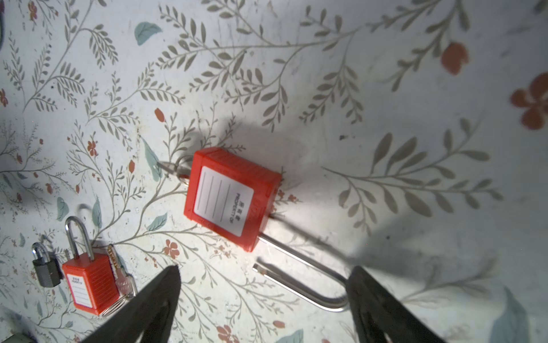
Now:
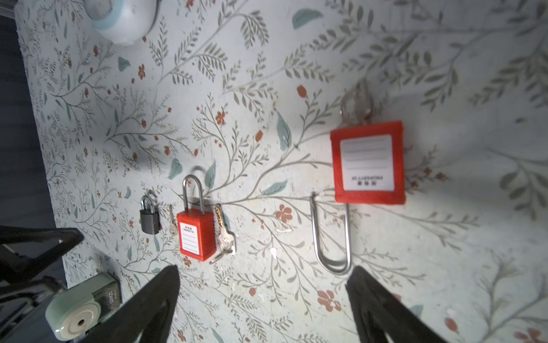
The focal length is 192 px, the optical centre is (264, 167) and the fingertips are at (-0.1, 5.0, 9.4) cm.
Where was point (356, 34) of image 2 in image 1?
[194, 51]
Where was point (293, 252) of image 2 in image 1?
[188, 289]
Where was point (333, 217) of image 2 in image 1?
[214, 249]
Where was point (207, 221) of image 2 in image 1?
[99, 266]
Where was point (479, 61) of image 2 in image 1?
[300, 77]
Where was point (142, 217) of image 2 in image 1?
[36, 269]
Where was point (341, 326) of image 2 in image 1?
out of view
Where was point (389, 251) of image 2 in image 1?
[266, 279]
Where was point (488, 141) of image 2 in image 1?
[322, 159]
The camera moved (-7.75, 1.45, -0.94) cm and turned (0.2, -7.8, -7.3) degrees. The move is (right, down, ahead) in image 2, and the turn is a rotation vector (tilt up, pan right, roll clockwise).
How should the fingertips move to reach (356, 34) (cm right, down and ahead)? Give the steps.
In image 1: (194, 51)
Lens distortion: small
Without the rotation = (194, 51) rotated by (-0.2, 7.8, 7.3) degrees = (237, 50)
Disparity in x = 237 − 356 = -119 px
Pixels from centre = 237 − 264 = -27 px
Depth = (focal length × move right − pixels from centre × move ahead) ÷ disparity = (192 × (-7.75) − (-27) × (-0.94)) ÷ (-119) = (-1488 − 25.38) ÷ (-119) = -1513.38 ÷ (-119) = 12.7 cm
Right of the camera ≈ 6.1 cm
Down from the camera ≈ -8.2 cm
From the fingertips = (right, down, depth) − fingertips = (6.1, -8.2, 12.7) − (-0.1, 5.0, 9.4) = (6.2, -13.2, 3.3) cm
Is that point where the fingertips would close? no
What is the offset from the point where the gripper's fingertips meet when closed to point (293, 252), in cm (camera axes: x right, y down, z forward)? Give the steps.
In image 1: (188, 289)
Lens distortion: small
Without the rotation = (188, 289) rotated by (-0.2, 7.8, 7.3) degrees = (203, 276)
Disparity in x = 203 − 293 = -90 px
Pixels from centre = 203 − 264 = -61 px
Depth = (focal length × move right − pixels from centre × move ahead) ÷ disparity = (192 × (-7.75) − (-61) × (-0.94)) ÷ (-90) = (-1488 − 57.34) ÷ (-90) = -1545.34 ÷ (-90) = 17.2 cm
Right of the camera ≈ 2.6 cm
Down from the camera ≈ 7.1 cm
From the fingertips = (right, down, depth) − fingertips = (2.6, 7.1, 17.2) − (-0.1, 5.0, 9.4) = (2.7, 2.1, 7.8) cm
Is that point where the fingertips would close? no
